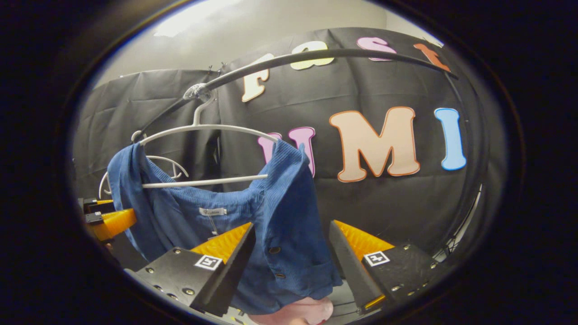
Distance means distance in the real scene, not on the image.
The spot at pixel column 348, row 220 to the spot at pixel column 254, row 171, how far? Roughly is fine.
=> They're about 0.54 m apart.
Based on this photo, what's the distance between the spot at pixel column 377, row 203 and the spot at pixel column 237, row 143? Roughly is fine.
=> ~0.79 m
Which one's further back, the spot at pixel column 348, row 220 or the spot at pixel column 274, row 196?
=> Looks like the spot at pixel column 348, row 220.
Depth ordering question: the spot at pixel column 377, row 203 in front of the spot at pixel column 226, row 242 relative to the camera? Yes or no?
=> No
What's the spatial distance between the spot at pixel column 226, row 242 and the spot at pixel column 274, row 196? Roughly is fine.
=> About 0.12 m.
